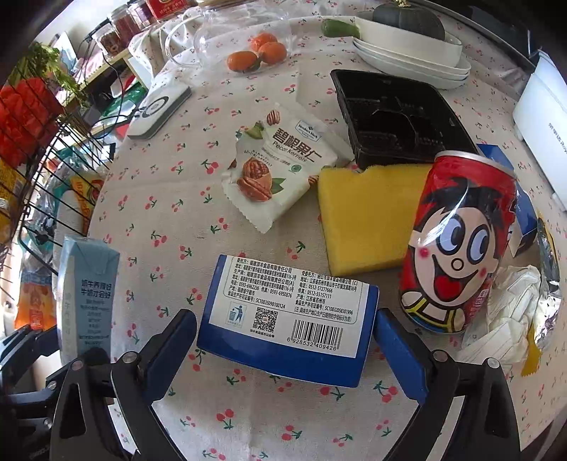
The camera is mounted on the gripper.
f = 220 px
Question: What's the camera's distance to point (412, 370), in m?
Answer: about 0.064 m

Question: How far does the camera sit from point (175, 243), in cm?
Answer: about 14.9 cm

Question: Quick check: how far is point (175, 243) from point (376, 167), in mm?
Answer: about 147 mm

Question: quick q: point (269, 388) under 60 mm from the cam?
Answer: no

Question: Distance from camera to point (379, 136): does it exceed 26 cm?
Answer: no

